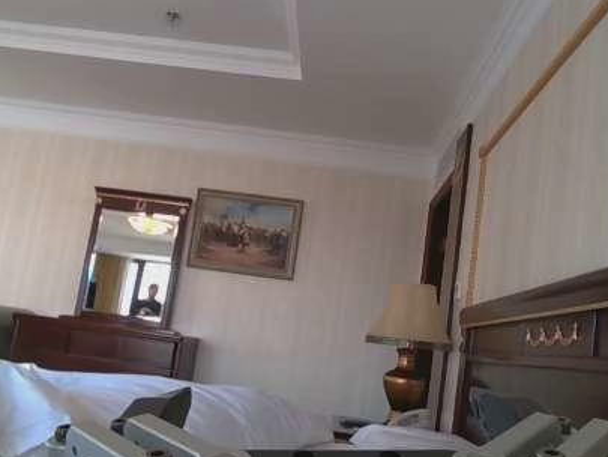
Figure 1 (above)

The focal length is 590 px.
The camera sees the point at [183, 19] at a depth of 3.31 metres.
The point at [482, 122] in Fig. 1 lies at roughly 3.05 metres from the camera.
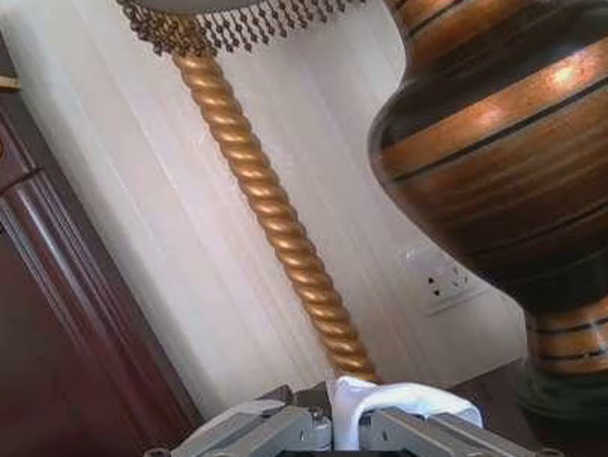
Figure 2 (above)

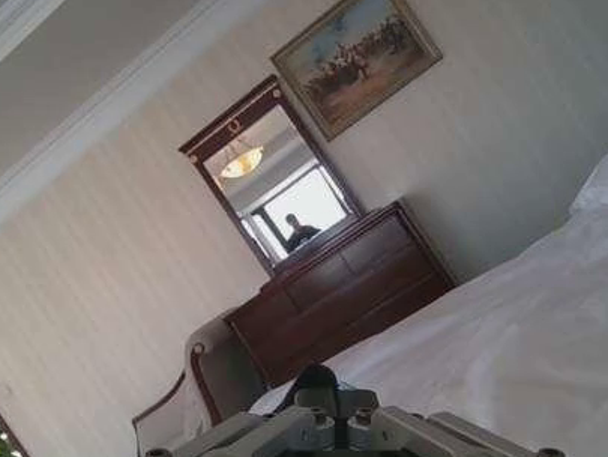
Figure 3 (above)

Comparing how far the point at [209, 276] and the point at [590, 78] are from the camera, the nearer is the point at [590, 78].
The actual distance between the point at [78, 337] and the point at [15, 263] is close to 0.67 metres.
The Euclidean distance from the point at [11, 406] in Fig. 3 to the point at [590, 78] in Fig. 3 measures 4.30 metres.
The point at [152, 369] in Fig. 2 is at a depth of 0.76 metres.
